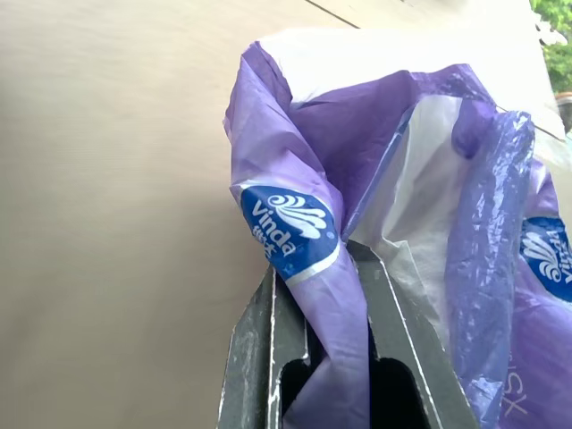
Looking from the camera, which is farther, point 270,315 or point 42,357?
point 42,357

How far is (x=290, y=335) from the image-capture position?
2.38 inches

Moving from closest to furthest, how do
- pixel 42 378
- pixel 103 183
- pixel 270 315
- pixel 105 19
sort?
pixel 270 315 < pixel 42 378 < pixel 103 183 < pixel 105 19

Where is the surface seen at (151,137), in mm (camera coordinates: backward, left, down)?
(-139, 51, -31)

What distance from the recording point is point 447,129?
0.104 m

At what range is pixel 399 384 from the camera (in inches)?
2.25

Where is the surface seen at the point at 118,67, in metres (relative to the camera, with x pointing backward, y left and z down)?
(-0.148, 0.069, -0.062)

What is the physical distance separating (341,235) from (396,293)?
19mm

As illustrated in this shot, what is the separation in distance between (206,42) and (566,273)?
175mm

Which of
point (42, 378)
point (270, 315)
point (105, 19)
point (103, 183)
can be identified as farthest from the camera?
point (105, 19)

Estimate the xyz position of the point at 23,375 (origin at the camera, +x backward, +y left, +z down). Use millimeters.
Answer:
(-94, 69, 44)

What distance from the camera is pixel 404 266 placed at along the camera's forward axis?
0.318 feet

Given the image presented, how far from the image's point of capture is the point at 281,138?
0.268 feet

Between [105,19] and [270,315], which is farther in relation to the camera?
[105,19]

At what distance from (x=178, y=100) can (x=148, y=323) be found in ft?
0.306

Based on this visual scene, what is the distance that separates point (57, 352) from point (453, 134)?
13.1 cm

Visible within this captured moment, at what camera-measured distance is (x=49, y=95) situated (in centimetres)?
13.1

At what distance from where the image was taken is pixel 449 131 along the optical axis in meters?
0.104

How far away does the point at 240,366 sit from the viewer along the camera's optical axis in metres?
0.058

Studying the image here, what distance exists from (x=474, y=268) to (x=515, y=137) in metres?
0.043

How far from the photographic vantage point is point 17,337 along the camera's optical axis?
0.097 metres

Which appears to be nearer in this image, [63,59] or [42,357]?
[42,357]
